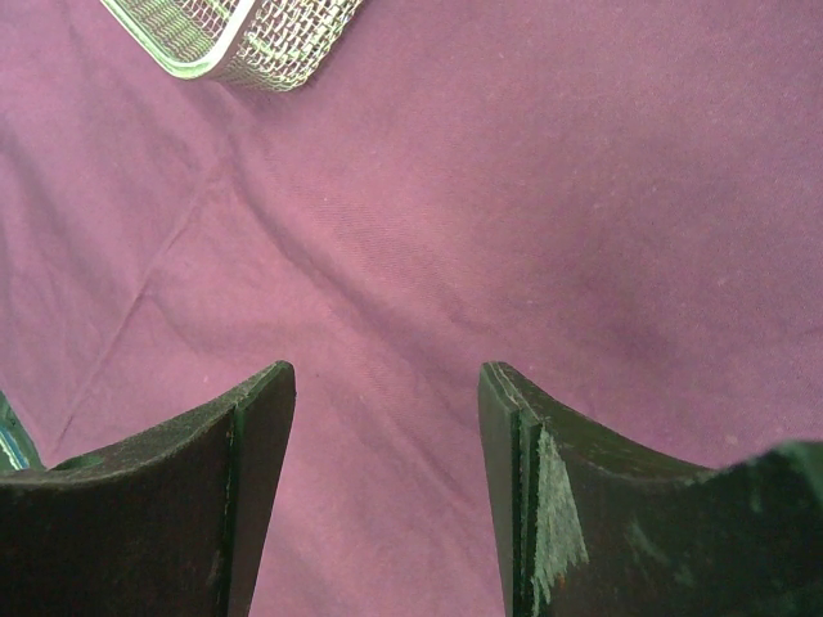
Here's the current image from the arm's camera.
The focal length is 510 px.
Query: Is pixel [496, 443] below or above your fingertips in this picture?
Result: Below.
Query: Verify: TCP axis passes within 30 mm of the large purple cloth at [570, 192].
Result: No.
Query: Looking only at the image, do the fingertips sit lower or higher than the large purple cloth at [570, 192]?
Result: Lower.
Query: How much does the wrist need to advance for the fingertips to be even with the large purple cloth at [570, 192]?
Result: 9.5 cm.
